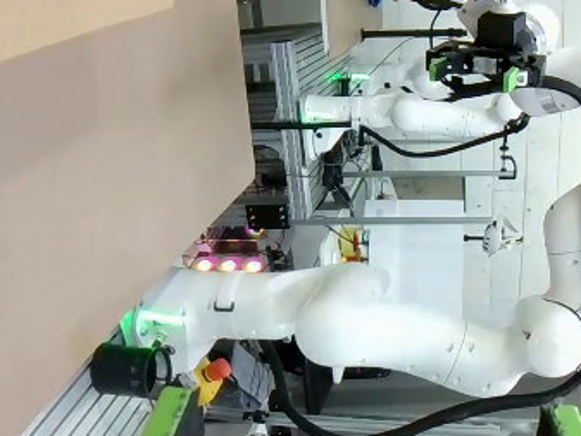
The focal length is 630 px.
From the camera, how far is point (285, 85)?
1902mm

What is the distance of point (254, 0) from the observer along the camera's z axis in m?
3.151

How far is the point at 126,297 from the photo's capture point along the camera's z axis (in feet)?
2.438

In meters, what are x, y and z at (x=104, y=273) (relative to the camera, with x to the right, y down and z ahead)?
(-0.215, 0.062, 0.698)

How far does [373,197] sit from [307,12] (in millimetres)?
1102

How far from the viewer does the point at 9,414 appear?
1.730 ft

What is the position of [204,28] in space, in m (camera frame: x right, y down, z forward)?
(-0.135, -0.295, 0.939)

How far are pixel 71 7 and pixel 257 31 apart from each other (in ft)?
8.377

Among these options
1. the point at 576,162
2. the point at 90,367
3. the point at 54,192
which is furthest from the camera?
the point at 576,162

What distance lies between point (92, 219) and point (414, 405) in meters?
3.259

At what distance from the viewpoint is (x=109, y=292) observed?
27.87 inches

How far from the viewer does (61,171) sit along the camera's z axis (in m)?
0.617

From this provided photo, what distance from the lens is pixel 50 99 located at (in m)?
0.595

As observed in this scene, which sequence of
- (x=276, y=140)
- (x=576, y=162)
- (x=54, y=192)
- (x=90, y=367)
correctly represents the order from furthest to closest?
(x=576, y=162) → (x=276, y=140) → (x=90, y=367) → (x=54, y=192)

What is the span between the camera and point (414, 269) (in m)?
2.082

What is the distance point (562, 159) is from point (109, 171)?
3028 millimetres

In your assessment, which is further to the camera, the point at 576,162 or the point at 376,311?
the point at 576,162

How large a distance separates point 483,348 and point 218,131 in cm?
53.0

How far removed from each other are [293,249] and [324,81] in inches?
24.59

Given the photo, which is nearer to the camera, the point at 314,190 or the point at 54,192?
the point at 54,192

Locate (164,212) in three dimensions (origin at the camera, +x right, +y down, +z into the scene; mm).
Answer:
(-170, -8, 832)

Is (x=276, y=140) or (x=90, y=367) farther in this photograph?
(x=276, y=140)

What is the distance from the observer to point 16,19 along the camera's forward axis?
0.398 meters
